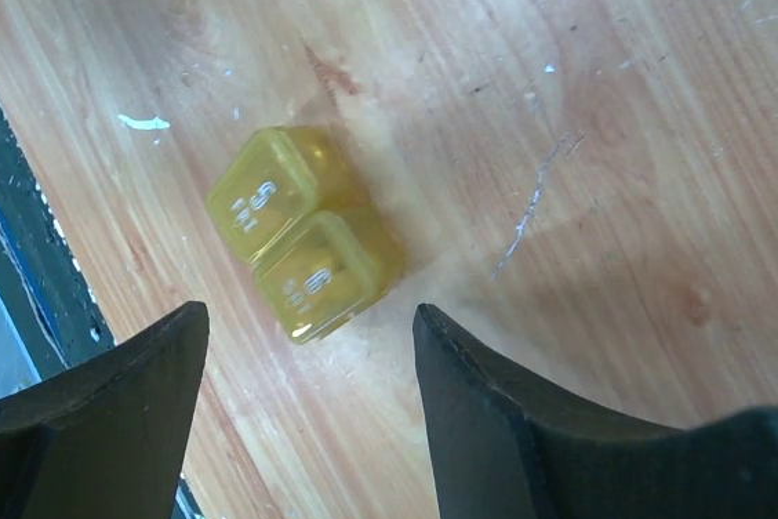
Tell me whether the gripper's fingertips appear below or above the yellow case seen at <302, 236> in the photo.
Below.

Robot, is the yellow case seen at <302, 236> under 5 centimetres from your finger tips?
Yes.

